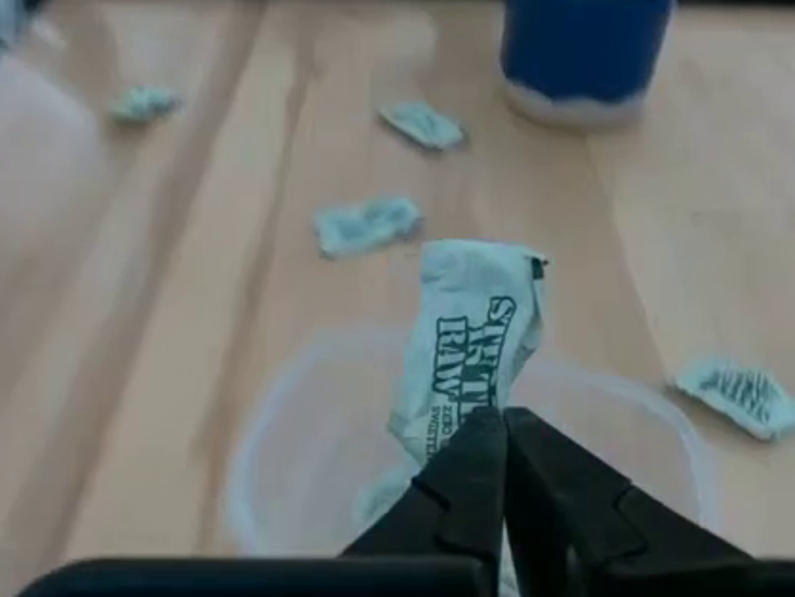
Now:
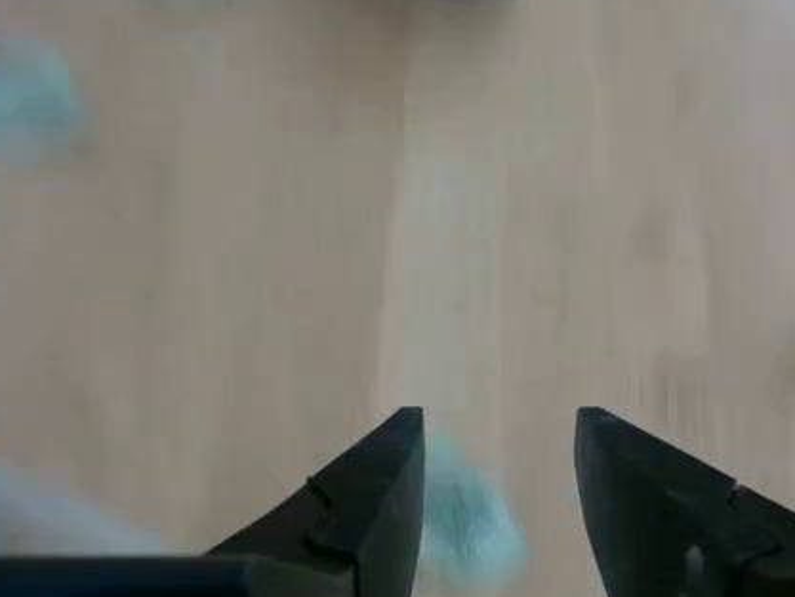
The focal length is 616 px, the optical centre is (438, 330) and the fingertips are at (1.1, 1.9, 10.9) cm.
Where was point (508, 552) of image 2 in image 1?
out of view
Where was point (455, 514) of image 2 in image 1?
[749, 395]
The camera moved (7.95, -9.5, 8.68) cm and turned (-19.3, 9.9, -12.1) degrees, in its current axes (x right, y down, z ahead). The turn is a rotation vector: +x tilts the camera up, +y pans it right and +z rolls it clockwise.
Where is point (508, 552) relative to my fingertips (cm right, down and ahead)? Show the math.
Same point in image 1: out of view, so can't triangulate
Depth by eye ≈ 18.8 cm
Right of the camera = (x - centre x) · depth / focal length = (508 - 438) · 18.8 / 616 = 2.1 cm
Down from the camera = (y - centre y) · depth / focal length = (552 - 330) · 18.8 / 616 = 6.8 cm
From the fingertips = (right, down, depth) - fingertips = (2.1, 6.8, 18.8) - (1.1, 1.9, 10.9) = (1.0, 4.9, 7.9) cm
Between the fingers? no
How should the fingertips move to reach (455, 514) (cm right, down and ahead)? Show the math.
Same point in image 1: (749, 395)
Lens distortion: small
With the camera's turn undone = (749, 395) rotated by (19.3, -9.9, 12.1) degrees = (629, 238)
Parallax in y = 238 - 514 = -276 px
Pixels from centre = 238 - 330 = -92 px
Depth = (focal length · move down - pixels from centre · move ahead) / parallax = (616 · (-9.5) - (-92) · 8.68) / (-276) = (-5852 - (-798.56)) / (-276) = -5053.44 / (-276) = 18.3 cm
Right of the camera = (x - centre x) · depth / focal length = (455 - 438) · 18.3 / 616 = 0.5 cm
Down from the camera = (y - centre y) · depth / focal length = (514 - 330) · 18.3 / 616 = 5.5 cm
From the fingertips = (right, down, depth) - fingertips = (0.5, 5.5, 18.3) - (1.1, 1.9, 10.9) = (-0.6, 3.6, 7.4) cm
Between the fingers? no
